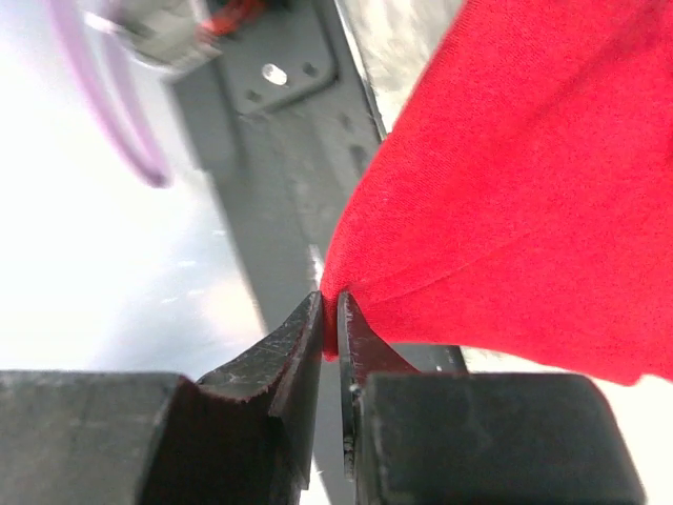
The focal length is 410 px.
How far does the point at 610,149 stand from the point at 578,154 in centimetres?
1.6

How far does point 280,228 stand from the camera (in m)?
0.275

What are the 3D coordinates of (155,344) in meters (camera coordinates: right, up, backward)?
(-0.149, -0.074, -0.322)

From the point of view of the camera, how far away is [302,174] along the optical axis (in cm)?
26.7

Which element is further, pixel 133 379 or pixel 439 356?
pixel 439 356

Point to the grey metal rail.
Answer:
[274, 201]

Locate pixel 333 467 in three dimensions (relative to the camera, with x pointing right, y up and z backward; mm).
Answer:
(-8, -155, -293)

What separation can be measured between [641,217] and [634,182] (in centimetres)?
1.9

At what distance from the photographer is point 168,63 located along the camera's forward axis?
11.08 inches

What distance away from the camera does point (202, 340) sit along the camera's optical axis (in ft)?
1.013

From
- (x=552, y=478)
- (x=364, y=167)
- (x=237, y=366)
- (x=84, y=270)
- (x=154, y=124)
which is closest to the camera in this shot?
(x=552, y=478)

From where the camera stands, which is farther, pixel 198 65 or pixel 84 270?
pixel 84 270

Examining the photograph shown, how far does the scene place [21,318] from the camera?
358mm

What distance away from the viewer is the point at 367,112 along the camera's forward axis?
0.252 meters

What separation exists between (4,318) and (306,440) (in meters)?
0.387

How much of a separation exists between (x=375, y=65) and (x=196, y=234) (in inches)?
6.58

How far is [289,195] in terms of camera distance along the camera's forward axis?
27.0 cm

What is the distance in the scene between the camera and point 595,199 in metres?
0.218
